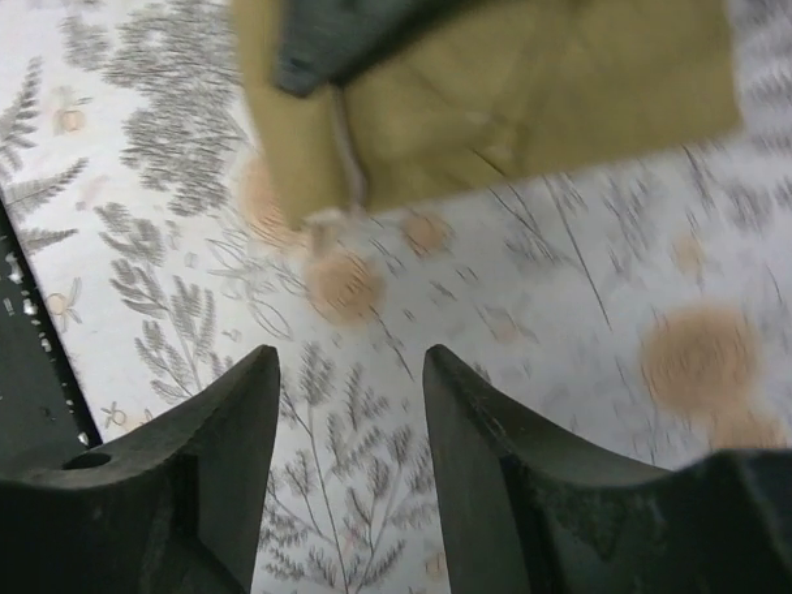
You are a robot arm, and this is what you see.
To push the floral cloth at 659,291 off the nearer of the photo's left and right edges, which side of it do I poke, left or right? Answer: Left.
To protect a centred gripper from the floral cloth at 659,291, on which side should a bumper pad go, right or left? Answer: Right.
